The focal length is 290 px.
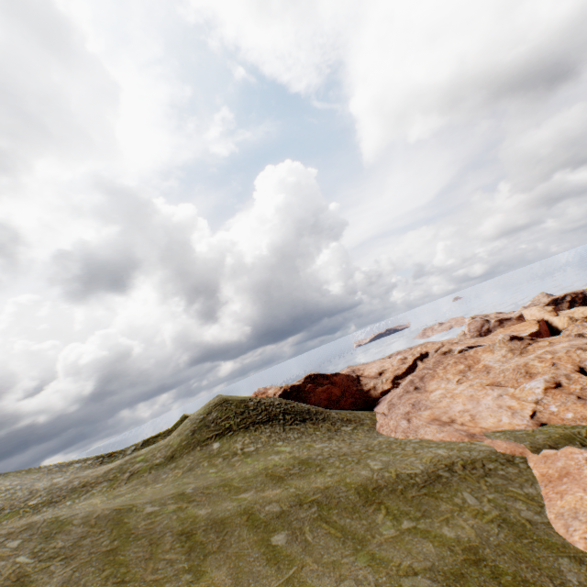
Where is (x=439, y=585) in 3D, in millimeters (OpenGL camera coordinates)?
(4868, -9720, -9766)

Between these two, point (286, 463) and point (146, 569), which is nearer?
point (146, 569)

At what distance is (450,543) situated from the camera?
1219 cm

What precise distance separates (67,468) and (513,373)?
66511mm

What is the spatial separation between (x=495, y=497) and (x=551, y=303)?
83422 millimetres

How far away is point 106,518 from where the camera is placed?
16.5m

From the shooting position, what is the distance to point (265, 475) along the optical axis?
2186 cm

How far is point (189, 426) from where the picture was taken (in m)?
37.8

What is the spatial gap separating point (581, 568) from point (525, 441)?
13241 mm

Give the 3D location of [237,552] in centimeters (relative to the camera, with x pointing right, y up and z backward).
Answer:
(-251, -1155, -1308)

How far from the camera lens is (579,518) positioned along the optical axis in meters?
12.3

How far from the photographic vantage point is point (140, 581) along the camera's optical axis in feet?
38.7

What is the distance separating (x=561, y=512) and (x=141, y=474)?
34434 millimetres

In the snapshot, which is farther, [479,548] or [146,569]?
[146,569]

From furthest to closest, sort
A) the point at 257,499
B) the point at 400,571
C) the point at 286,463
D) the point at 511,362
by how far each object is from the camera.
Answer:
the point at 511,362 > the point at 286,463 > the point at 257,499 > the point at 400,571

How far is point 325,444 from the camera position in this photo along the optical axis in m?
29.7

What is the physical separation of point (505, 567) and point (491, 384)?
31.4m

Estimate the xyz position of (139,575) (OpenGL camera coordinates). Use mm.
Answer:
(-6359, -11674, -12148)

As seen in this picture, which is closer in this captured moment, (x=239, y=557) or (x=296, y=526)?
(x=239, y=557)

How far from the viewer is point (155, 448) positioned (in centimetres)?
3700

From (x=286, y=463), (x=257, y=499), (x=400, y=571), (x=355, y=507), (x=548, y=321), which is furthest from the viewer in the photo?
(x=548, y=321)

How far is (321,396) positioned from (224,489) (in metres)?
33.8

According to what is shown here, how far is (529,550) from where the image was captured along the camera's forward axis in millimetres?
11352
